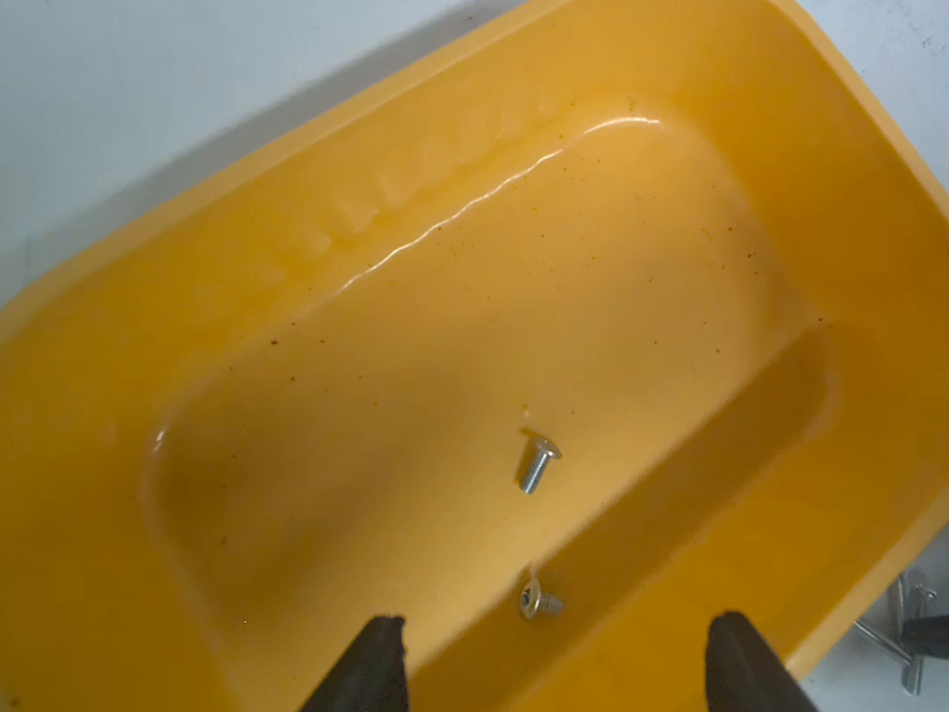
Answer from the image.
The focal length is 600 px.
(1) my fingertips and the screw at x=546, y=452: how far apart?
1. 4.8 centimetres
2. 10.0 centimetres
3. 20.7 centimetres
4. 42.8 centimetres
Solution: 2. 10.0 centimetres
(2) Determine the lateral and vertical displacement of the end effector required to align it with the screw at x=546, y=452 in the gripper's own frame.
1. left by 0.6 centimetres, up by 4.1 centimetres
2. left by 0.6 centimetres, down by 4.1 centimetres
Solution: 2. left by 0.6 centimetres, down by 4.1 centimetres
